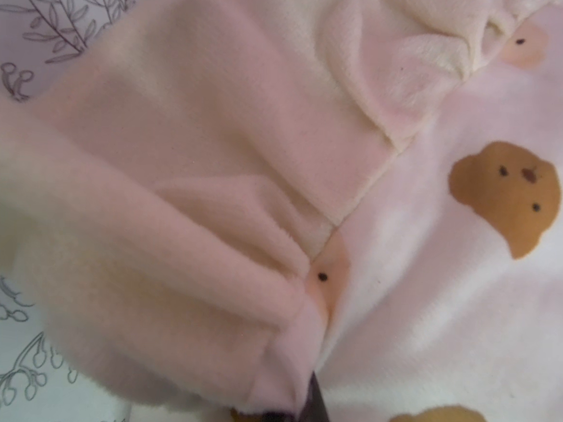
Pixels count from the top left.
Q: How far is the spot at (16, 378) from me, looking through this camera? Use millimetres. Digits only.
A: 109
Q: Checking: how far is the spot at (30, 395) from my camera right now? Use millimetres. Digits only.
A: 112
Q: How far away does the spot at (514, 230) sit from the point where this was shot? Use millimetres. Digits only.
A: 103
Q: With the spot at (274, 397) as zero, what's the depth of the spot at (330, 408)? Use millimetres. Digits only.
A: 28
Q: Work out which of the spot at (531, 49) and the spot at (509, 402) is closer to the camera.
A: spot at (509, 402)
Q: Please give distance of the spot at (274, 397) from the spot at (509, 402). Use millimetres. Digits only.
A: 79
